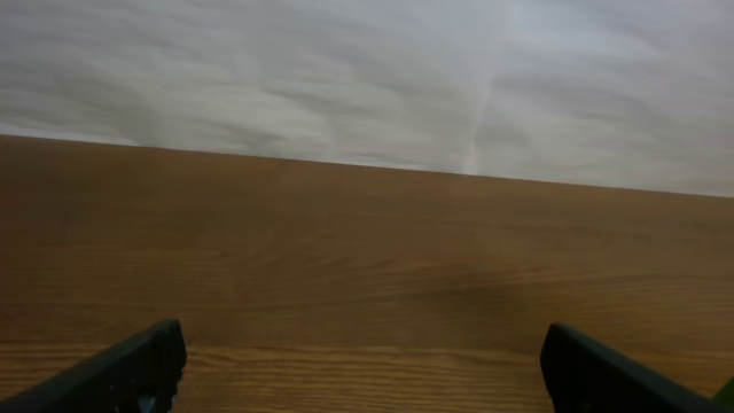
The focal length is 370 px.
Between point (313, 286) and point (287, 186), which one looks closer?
point (313, 286)

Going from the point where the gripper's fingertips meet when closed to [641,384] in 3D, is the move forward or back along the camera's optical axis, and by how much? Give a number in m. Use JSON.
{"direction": "back", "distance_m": 0.033}

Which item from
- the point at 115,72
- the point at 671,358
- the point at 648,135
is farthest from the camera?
the point at 648,135

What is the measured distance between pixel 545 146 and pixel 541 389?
19.00 inches

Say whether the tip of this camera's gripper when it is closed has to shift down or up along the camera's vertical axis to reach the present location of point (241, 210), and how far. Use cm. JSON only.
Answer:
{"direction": "up", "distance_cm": 3.2}

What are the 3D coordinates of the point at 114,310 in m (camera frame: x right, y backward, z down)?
(-0.212, -0.319, 0.089)

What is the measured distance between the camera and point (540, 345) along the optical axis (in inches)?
13.34

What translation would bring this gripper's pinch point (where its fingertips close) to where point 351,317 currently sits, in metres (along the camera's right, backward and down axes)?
(-0.007, -0.247, 0.066)

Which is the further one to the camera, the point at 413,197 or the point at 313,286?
the point at 413,197

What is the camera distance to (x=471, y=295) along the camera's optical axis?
390 millimetres

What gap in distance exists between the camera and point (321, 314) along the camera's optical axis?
0.342 metres

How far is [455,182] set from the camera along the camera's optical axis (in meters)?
0.642

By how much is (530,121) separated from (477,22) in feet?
0.633

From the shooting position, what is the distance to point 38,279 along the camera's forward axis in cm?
34.0

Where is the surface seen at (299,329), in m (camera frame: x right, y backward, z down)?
(-0.051, -0.325, 0.107)

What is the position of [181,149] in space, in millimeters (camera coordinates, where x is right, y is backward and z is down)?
(-296, -619, -97)

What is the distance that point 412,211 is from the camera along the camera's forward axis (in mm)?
531

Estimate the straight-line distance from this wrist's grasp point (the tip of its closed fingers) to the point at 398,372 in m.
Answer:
0.226

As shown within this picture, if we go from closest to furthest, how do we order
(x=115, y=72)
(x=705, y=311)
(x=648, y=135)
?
1. (x=705, y=311)
2. (x=115, y=72)
3. (x=648, y=135)

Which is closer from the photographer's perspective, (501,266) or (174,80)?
(501,266)

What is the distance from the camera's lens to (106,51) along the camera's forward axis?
53.4cm

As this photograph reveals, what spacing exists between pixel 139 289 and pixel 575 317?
0.430 meters

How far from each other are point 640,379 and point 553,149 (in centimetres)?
68.4

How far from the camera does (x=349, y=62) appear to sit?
0.566 m

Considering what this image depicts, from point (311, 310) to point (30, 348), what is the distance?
21.6cm

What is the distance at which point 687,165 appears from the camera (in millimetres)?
704

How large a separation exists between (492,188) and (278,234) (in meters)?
0.388
